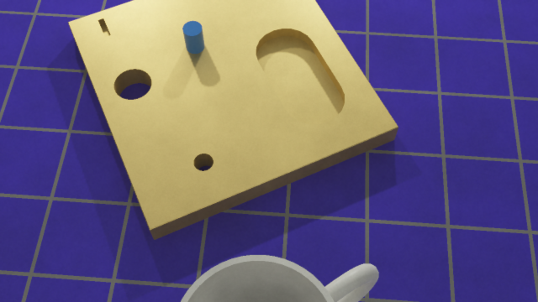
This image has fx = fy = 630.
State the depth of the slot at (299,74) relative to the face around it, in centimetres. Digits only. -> 0.9
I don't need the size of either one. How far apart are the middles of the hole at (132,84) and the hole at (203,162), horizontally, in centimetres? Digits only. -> 8.2
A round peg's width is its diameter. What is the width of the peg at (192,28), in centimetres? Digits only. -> 1.4
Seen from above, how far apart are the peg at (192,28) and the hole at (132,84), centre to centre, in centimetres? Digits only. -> 5.4
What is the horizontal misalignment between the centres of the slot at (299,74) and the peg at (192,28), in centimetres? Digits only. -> 8.0
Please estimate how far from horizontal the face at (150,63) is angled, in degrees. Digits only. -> 0
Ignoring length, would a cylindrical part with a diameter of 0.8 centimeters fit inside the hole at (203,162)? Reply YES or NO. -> YES
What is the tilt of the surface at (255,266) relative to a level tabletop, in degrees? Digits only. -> 90
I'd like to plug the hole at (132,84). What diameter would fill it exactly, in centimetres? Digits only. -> 2.7
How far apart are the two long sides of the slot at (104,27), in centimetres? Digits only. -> 0.5
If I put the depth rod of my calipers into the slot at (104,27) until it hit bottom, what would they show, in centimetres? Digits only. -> 0.6
